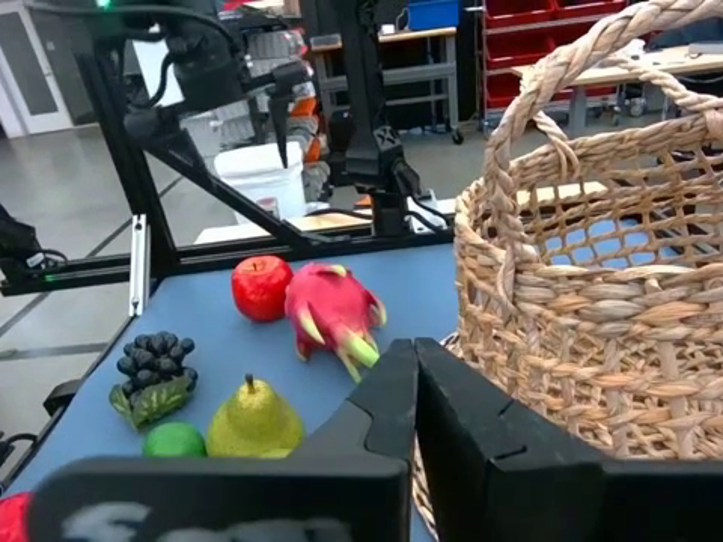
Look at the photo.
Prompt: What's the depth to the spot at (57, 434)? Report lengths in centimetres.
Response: 47.1 centimetres

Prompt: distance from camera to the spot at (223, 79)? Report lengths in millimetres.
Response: 442 millimetres

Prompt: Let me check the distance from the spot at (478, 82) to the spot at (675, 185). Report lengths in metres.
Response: 4.026 metres

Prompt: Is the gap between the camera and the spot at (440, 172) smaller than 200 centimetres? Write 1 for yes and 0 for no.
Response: 0

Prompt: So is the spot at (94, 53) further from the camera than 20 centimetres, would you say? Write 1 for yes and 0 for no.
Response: 1

